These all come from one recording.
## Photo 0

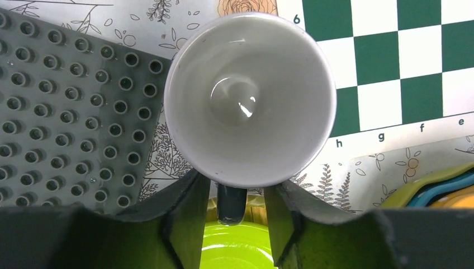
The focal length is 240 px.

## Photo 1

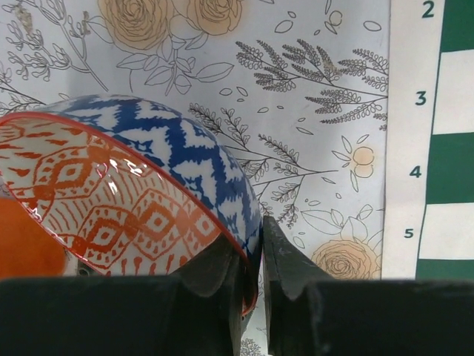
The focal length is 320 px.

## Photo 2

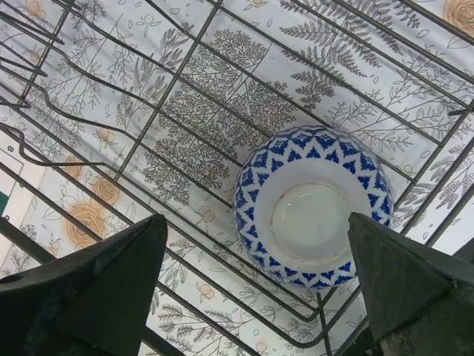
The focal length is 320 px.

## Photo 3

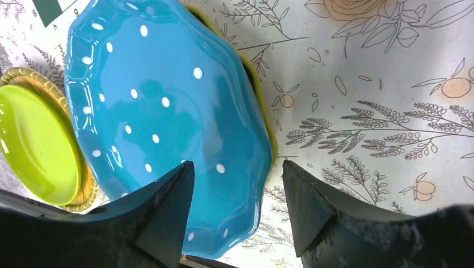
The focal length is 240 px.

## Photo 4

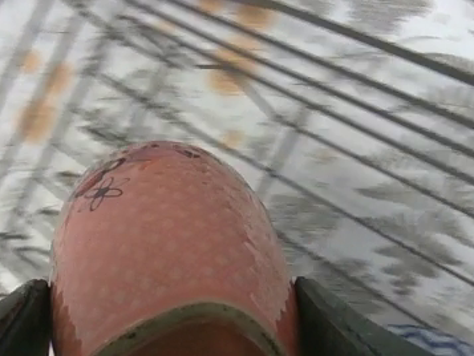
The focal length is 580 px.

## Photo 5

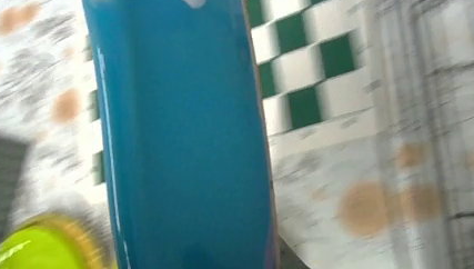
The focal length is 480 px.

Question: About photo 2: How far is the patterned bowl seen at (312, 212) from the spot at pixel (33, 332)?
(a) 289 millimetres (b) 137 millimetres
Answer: b

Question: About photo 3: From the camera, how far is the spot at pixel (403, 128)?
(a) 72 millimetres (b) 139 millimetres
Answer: b

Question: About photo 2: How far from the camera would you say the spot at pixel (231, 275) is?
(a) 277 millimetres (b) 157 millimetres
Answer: a

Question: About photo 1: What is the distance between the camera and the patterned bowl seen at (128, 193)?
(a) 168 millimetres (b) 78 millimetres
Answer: a

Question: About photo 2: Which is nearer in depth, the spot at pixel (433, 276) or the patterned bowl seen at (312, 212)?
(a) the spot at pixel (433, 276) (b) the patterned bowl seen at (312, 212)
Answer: a

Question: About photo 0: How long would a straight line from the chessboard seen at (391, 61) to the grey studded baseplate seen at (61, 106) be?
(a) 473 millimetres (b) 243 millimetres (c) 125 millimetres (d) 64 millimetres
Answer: b

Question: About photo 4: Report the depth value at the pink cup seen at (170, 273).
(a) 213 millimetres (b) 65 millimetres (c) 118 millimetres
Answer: c

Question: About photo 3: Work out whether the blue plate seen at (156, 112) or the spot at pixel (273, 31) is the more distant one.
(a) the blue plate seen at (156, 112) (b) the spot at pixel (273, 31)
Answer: a

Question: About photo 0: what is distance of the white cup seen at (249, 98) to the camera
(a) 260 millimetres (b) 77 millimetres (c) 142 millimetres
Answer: c

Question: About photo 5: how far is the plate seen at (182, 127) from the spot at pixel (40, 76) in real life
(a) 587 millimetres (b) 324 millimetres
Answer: a

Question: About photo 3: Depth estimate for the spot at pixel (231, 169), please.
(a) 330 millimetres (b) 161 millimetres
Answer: b

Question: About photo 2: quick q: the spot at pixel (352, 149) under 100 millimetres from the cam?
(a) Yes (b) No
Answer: b

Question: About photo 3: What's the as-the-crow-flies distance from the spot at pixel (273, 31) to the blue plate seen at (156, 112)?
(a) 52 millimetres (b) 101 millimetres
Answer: b

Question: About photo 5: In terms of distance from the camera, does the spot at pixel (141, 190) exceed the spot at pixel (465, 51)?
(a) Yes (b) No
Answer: b

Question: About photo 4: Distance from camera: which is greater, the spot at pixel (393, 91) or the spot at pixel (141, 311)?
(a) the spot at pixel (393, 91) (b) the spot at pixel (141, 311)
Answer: a

